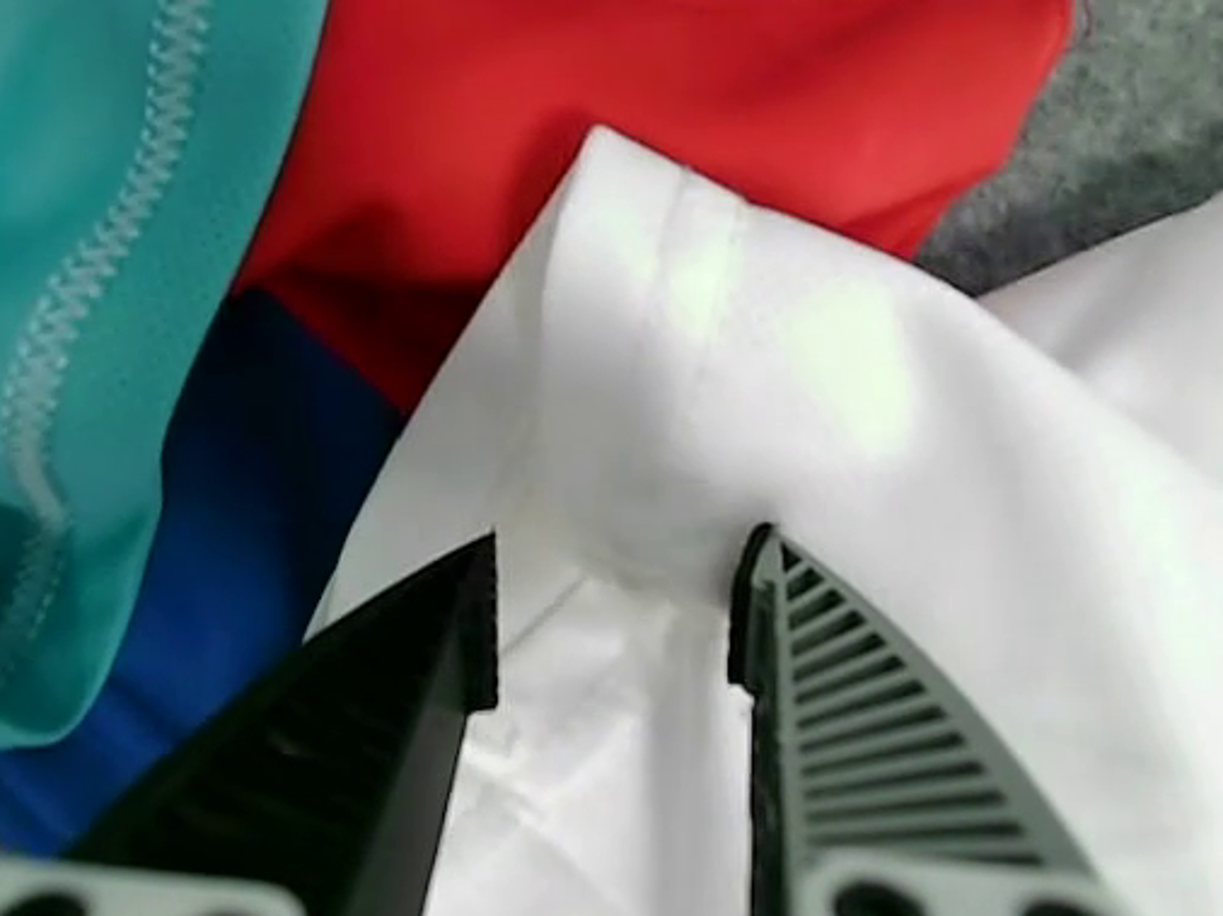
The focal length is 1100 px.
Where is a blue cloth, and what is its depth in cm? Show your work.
Location: (281, 436)
Opposite edges: (11, 846), (337, 364)
Apparent span = √((337 − 11)² + (846 − 364)²) = 582 px
Physical span ≈ 7.4 cm
Distance from the camera = focal length × physical span / apparent span = 1100 × 7.4 / 582 = 14.0 cm
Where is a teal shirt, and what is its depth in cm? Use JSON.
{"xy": [51, 30], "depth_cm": 11.9}
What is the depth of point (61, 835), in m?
0.139
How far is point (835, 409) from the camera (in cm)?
13.5
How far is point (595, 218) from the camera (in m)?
0.130
